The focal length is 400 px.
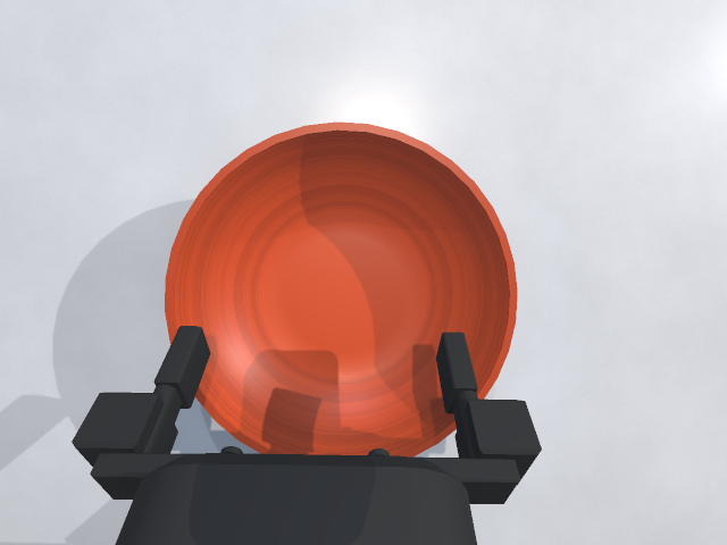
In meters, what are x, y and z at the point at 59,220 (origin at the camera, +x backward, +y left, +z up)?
(-0.173, 0.131, 0.022)

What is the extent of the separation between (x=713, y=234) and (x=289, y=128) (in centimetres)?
20.5

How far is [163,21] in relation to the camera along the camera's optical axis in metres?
0.171

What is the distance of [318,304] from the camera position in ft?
0.581

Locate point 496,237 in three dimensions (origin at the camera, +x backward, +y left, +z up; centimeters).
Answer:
(-15.3, -5.1, 1.3)

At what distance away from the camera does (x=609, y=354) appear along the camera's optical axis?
0.625 ft

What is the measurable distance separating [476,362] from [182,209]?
14.2 centimetres

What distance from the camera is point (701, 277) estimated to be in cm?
19.1

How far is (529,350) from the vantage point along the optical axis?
0.617 feet

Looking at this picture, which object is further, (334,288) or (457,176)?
(334,288)

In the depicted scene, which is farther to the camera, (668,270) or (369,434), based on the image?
(668,270)

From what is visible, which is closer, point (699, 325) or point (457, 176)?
point (457, 176)

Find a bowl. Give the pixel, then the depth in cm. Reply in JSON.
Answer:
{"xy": [340, 290], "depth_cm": 17.7}

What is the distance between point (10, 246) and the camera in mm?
172

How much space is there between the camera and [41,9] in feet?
0.551

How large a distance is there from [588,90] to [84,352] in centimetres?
25.6

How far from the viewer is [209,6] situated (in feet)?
0.564

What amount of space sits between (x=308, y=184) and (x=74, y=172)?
10.2 cm
